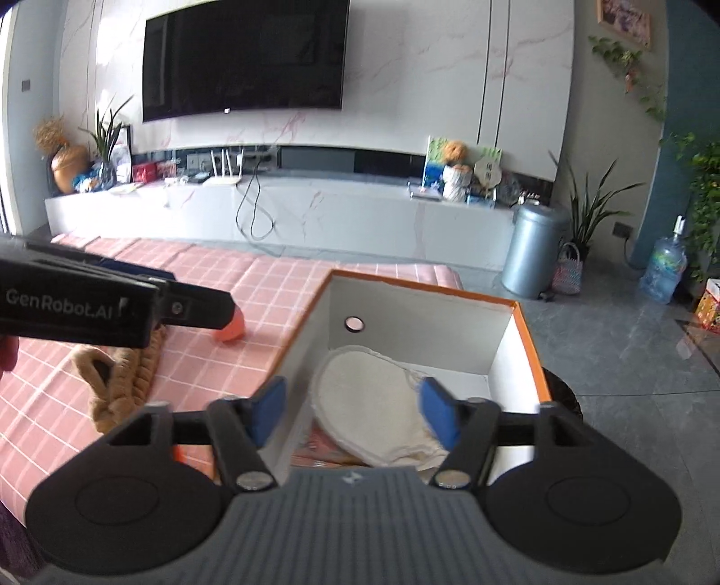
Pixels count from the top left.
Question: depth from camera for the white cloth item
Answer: Roughly 288mm

